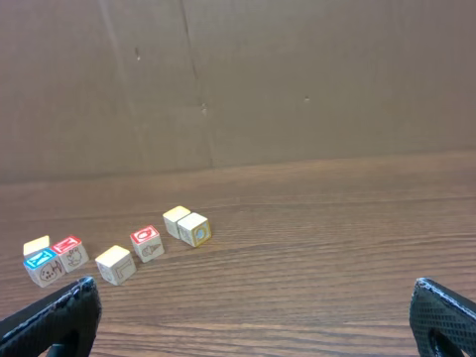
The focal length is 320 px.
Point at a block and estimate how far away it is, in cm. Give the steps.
Location: (115, 264)
Edges: (102, 275), (131, 255)
Apparent span = sqrt((131 - 102)**2 + (275 - 255)**2) = 35 px
Real span ~ 4.1 cm
Distance = focal length * real span / apparent span = 320 * 4.1 / 35 = 37.5 cm
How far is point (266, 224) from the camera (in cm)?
44.8
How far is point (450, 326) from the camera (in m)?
0.076
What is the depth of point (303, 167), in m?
0.601
